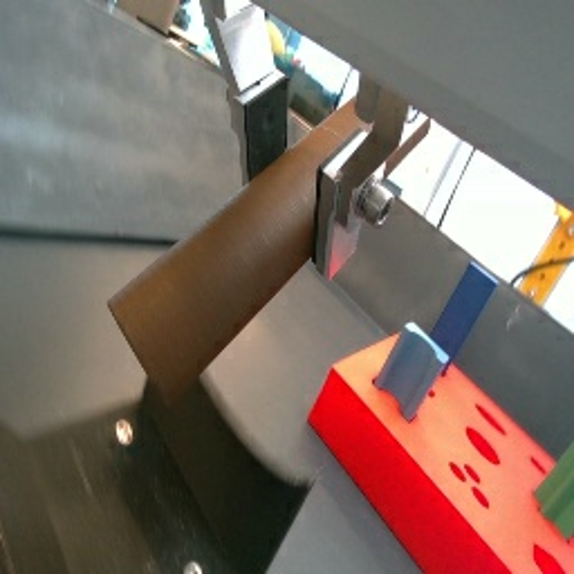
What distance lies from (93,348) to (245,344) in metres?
0.144

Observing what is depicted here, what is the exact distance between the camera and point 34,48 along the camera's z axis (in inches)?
13.00

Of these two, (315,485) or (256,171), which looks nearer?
(256,171)

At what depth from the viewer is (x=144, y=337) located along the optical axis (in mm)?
106

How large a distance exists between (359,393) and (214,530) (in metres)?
0.144

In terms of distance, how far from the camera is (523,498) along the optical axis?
0.990 ft

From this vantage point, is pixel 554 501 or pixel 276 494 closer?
pixel 276 494

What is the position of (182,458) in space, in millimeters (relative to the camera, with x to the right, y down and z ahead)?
(-60, 79, 214)

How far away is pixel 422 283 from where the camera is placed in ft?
1.786

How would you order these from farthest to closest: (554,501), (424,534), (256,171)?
(554,501), (424,534), (256,171)

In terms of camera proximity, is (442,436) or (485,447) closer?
(442,436)

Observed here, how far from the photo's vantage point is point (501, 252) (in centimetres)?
130.8

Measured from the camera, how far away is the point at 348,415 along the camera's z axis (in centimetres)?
29.6

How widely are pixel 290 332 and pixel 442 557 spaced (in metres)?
0.225

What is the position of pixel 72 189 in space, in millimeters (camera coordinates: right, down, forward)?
(-202, -71, 338)

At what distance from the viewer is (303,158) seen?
142 millimetres

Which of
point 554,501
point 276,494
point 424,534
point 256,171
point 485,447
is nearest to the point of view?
point 256,171

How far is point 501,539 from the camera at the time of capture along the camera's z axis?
0.247 m

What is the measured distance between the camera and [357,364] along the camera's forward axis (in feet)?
1.072

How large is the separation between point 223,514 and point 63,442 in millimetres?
94

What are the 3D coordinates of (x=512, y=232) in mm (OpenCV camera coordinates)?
(866, -153, 1296)

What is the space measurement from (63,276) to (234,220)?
241mm

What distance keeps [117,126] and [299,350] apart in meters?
0.276
